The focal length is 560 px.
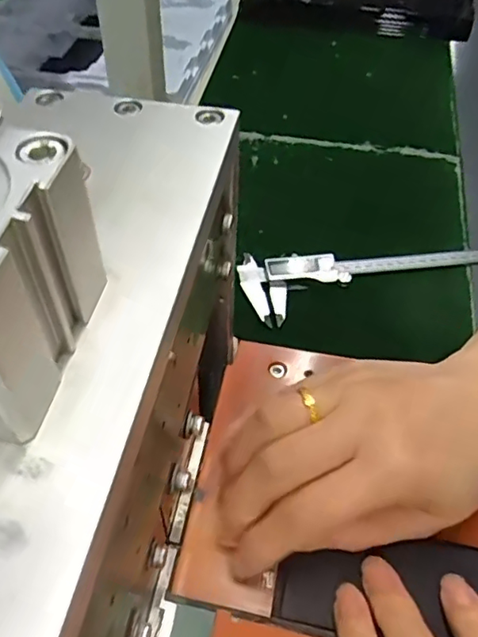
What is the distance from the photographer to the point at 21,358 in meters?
0.102

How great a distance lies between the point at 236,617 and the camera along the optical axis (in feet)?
0.672

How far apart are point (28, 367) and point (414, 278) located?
0.444 meters

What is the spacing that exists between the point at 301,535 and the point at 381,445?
46 millimetres

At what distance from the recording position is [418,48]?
775 mm

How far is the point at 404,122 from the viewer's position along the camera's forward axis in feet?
2.719

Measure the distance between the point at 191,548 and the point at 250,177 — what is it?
1.460ft

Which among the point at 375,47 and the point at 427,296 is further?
the point at 375,47

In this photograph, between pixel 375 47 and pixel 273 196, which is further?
pixel 375 47

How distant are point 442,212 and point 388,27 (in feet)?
1.078

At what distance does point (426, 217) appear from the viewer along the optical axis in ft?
2.014

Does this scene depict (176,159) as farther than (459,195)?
No

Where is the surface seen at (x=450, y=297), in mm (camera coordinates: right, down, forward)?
(181, -17, 488)

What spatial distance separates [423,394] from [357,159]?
0.435m

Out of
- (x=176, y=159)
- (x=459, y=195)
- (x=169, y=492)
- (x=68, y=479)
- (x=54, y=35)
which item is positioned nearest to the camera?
(x=68, y=479)

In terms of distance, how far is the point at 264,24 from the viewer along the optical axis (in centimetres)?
82.4

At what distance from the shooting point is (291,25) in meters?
0.806

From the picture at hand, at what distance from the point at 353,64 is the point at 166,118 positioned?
26.45 inches

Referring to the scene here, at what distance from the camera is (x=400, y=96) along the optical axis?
0.808 meters

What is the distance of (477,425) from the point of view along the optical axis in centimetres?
22.6

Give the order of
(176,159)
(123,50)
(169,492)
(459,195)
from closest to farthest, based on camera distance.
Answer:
(176,159)
(169,492)
(123,50)
(459,195)

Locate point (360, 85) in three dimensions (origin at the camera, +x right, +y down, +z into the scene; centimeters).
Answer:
(16.9, -32.3, 80.6)

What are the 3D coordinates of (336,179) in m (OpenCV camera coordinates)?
(0.104, -0.147, 0.609)
